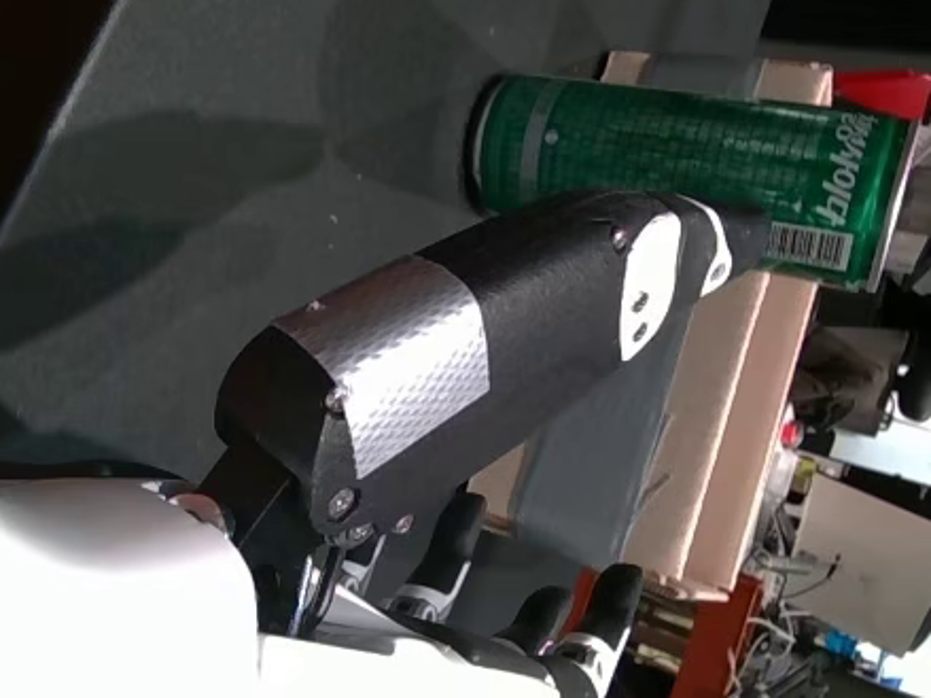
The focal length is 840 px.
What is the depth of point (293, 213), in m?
0.205
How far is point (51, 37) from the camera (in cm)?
14.4
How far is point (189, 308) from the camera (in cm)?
18.2
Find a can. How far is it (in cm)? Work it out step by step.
Position in the image: (690, 170)
Edge pixels: (472, 116), (897, 209)
Apparent size = sqrt((897 - 472)^2 + (209 - 116)^2) = 435 px
Real size ≈ 13.0 cm
Distance from the camera = focal length * real size / apparent size = 840 * 13.0 / 435 = 25.1 cm
